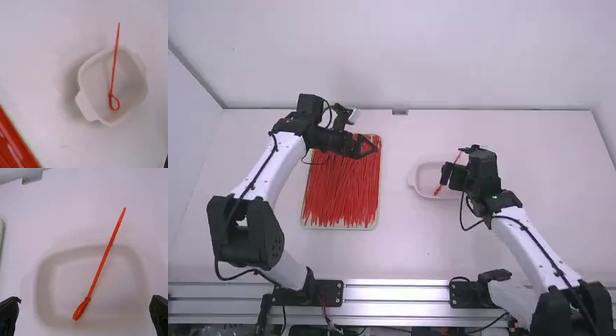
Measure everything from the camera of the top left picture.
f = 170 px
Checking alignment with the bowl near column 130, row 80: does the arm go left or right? right
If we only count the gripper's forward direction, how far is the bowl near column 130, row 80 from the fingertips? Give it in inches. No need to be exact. 14 inches
